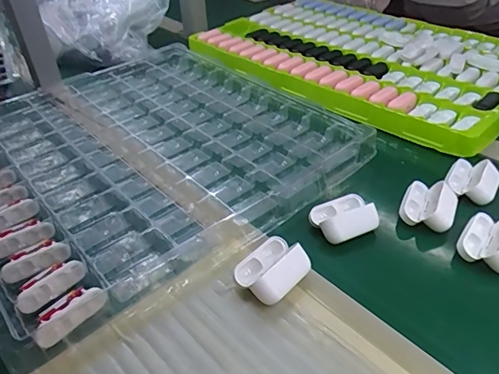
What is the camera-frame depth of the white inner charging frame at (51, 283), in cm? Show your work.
Opposite edges: (18, 309), (83, 263)
Actual size across the line of sight ≈ 7.3 cm
Apparent size = √((83 − 18)² + (309 − 263)²) = 80 px
Focal length ≈ 420 px
Distance = focal length × actual size ÷ apparent size = 420 × 7.3 ÷ 80 = 38.3 cm
